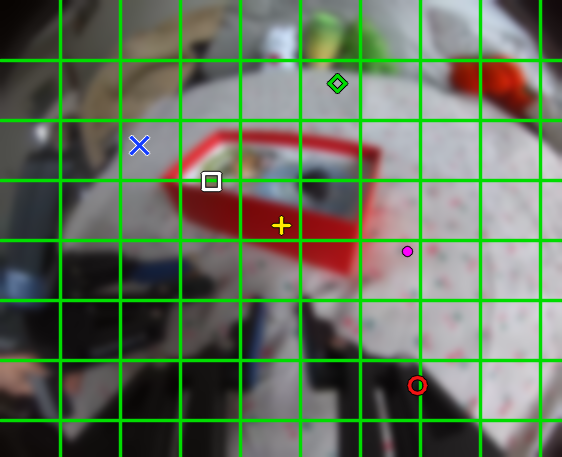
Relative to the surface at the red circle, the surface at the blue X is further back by 414 mm.
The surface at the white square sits 185 mm from the camera.
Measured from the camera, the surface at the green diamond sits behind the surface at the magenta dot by 163 mm.
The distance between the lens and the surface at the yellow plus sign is 140 mm.
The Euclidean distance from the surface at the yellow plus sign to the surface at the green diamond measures 357 mm.
